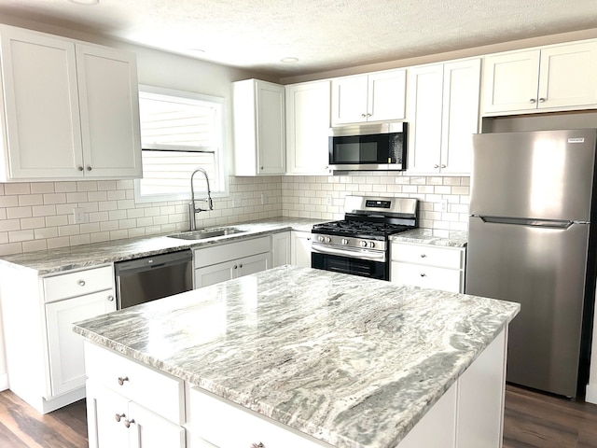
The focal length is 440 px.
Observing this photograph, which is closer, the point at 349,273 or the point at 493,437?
the point at 493,437

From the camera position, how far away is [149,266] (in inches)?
124

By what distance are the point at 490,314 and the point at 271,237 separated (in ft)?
8.71

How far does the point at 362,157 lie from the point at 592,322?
2.18 m

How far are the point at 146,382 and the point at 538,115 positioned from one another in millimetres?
3392

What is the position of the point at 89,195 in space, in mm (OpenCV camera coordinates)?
(-1606, -218, 3404)

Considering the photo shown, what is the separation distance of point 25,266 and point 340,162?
2.71 m

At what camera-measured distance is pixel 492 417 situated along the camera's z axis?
1831 millimetres

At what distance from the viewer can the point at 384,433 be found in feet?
3.17

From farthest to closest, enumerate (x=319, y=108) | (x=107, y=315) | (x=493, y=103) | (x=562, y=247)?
(x=319, y=108), (x=493, y=103), (x=562, y=247), (x=107, y=315)

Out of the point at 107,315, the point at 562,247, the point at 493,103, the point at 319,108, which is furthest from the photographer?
the point at 319,108

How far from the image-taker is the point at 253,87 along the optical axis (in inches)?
169

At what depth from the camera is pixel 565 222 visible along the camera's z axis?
2781 mm

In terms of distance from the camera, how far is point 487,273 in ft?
10.2

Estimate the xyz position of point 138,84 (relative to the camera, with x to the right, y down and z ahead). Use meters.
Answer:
(-1.29, -1.13, 3.58)

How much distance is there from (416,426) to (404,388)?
100 millimetres

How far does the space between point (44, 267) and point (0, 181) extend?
625 millimetres

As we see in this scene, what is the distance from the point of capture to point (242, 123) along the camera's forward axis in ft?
14.5

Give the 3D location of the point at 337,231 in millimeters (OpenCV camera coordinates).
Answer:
(343, 62, 3936)

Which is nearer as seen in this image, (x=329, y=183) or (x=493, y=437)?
(x=493, y=437)

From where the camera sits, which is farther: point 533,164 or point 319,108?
point 319,108

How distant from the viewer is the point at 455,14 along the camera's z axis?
288 centimetres

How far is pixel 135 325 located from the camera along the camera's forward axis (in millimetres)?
1654
